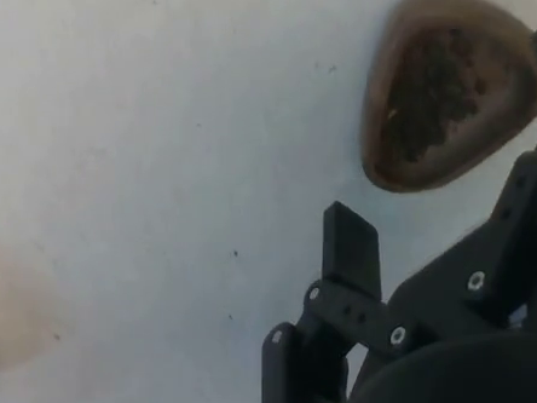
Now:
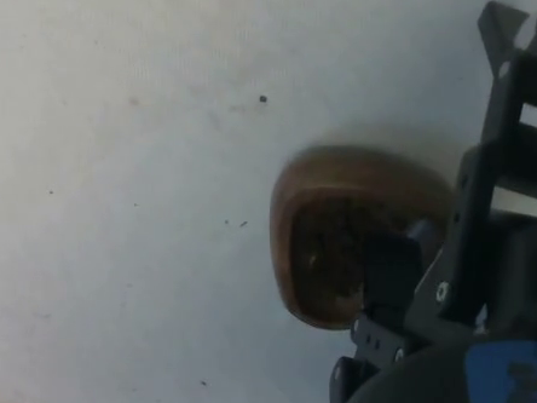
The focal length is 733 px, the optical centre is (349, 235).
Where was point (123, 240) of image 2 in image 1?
[209, 71]
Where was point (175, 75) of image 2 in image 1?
out of view
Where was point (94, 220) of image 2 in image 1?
[187, 44]
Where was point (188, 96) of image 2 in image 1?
out of view
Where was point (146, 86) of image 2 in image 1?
out of view
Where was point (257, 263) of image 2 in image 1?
[332, 117]
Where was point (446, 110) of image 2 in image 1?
out of view
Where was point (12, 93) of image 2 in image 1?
out of view
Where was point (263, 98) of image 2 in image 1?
out of view
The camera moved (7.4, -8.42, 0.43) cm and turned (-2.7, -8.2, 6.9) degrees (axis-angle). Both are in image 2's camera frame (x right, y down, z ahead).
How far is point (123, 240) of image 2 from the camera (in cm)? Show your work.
Match in image 1: (209, 71)
Lens distortion: small
Corrected for the turn = (209, 71) rotated by (2.7, 8.2, -6.9) degrees = (294, 49)
Shift in y = 49 - 240 = -191 px
Pixels from centre = 49 - 235 = -186 px
Depth = (focal length * move down - pixels from centre * move ahead) / shift = (733 * (-8.42) - (-186) * 0.43) / (-191) = (-6171.86 - (-79.98)) / (-191) = -6091.88 / (-191) = 31.9 cm
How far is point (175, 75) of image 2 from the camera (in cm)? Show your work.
Match in image 1: out of view, so can't triangulate
Depth by eye: about 26.4 cm
